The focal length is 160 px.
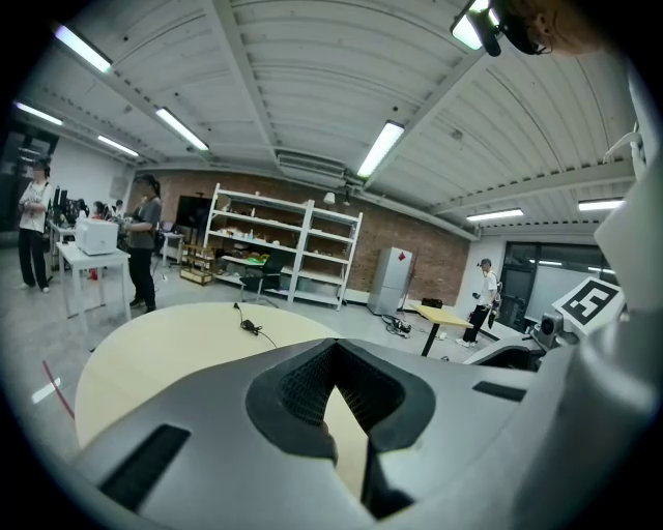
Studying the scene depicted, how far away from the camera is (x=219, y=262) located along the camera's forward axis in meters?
2.820

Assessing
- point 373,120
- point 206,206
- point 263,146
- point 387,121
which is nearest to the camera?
point 387,121

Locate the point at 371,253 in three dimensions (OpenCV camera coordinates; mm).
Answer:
(915, -242, 3611)

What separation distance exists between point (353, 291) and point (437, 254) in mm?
2565

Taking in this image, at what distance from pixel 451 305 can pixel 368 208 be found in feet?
12.658

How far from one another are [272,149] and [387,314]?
12.955ft

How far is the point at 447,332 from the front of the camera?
9.059 ft

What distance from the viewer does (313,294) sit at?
10.428ft

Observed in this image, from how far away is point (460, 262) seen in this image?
12.962ft

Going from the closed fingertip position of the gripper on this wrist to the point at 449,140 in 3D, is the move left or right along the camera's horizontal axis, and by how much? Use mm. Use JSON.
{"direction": "right", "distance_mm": 1433}

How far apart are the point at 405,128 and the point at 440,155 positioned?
0.754 metres

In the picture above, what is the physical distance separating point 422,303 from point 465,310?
4.795 ft

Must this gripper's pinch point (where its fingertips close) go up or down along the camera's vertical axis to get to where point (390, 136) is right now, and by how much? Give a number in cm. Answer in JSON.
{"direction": "up", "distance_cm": 138.6}

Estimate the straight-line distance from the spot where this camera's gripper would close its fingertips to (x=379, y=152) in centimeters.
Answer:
216.6

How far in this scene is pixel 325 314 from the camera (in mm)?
2700

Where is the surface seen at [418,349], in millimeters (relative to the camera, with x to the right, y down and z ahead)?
(1280, 1294, 2001)

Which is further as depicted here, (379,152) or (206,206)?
(206,206)

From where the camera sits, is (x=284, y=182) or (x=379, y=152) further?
(x=284, y=182)

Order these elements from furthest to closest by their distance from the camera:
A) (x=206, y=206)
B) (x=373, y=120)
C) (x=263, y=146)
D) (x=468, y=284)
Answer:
(x=468, y=284) > (x=206, y=206) > (x=263, y=146) > (x=373, y=120)

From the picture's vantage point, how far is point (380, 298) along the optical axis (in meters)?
3.185

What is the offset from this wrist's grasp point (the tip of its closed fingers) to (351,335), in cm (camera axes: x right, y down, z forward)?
(26.7, 99.0, 200.3)

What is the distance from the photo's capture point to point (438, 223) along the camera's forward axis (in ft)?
11.198

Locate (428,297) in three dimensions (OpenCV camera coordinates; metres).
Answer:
(2.668, 0.958, 3.911)

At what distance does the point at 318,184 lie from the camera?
128.56 inches

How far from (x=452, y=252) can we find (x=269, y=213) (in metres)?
4.939

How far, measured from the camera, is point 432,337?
62.69 inches

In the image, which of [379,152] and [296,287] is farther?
[296,287]
